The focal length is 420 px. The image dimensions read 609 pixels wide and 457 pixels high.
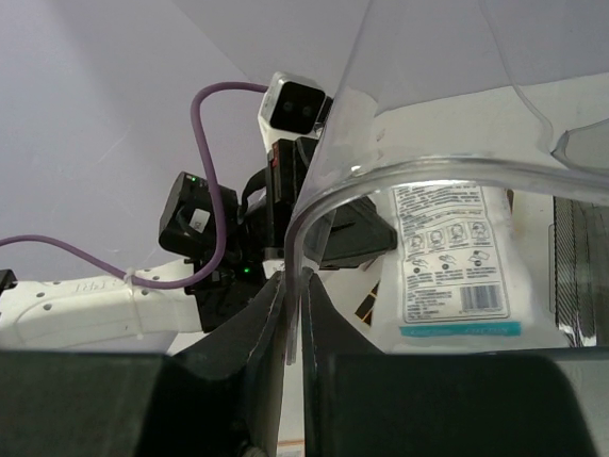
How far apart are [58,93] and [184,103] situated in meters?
0.239

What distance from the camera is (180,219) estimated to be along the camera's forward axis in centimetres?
34.8

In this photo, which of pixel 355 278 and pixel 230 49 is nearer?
pixel 355 278

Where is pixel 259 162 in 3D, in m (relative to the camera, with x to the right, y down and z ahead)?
(-0.111, -0.162, 1.034)

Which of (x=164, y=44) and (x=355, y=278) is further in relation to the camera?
(x=164, y=44)

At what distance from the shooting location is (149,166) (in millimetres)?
879

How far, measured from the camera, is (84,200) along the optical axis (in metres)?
0.812

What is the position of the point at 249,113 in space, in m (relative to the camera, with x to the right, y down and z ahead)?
(-0.131, -0.275, 1.007)

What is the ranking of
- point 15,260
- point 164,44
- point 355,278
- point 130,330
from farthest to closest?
1. point 164,44
2. point 15,260
3. point 355,278
4. point 130,330

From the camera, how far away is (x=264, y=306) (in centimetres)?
11.2

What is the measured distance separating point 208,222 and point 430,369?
1.107 feet

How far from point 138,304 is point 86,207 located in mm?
517

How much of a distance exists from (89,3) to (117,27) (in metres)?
0.056

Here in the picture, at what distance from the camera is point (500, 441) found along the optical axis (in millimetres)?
29

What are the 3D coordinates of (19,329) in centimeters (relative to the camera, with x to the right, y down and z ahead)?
(-25.3, 9.0, 37.2)

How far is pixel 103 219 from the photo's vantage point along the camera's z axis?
2.738 feet

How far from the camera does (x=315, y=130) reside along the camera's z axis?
0.361 metres

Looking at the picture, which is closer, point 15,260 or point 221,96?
point 15,260

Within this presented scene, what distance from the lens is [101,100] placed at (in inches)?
32.05

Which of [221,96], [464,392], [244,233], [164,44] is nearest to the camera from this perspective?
[464,392]

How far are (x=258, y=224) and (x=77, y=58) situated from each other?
2.193 feet

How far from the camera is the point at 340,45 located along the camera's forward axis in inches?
29.63
